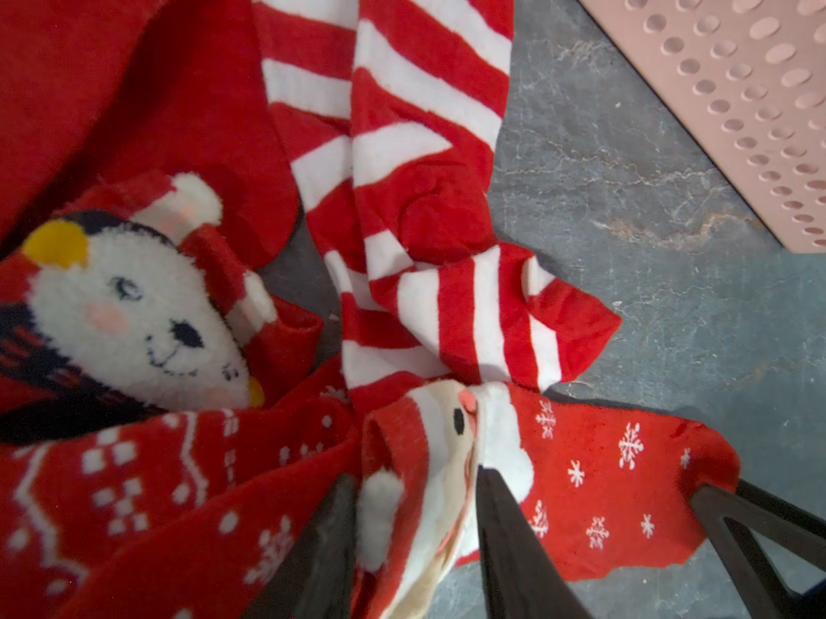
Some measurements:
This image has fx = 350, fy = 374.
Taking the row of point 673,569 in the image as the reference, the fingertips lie above it.
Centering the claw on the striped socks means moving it 4mm to the right and 81mm up.
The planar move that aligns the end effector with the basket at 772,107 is 183mm to the right and 91mm up.
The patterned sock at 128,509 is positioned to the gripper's left.
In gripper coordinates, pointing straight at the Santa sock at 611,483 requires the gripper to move down.
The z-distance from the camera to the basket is 176mm.
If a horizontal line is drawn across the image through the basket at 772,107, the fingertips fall below it.
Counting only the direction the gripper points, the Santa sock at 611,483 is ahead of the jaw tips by 64mm.
